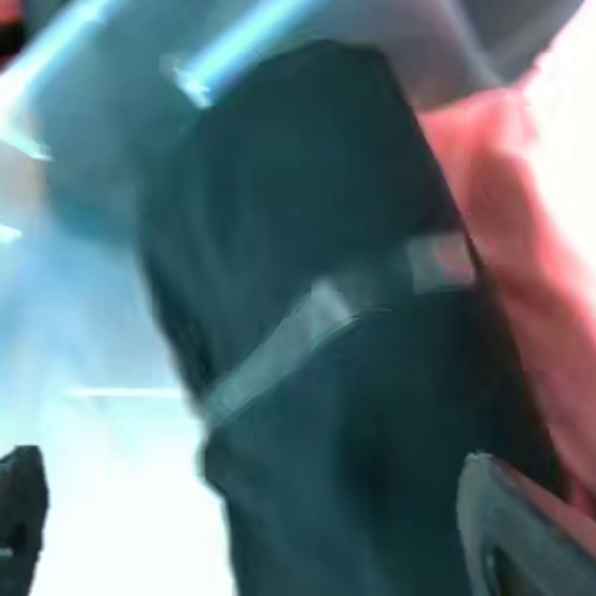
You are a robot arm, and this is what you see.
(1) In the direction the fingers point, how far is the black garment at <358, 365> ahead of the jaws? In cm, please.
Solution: Along the tool axis, the black garment at <358, 365> sits beyond the tool tip by 4.1 cm.
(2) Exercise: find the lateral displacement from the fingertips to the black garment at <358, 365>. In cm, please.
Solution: The left-right offset of the black garment at <358, 365> with respect to the end effector is 2.6 cm right.
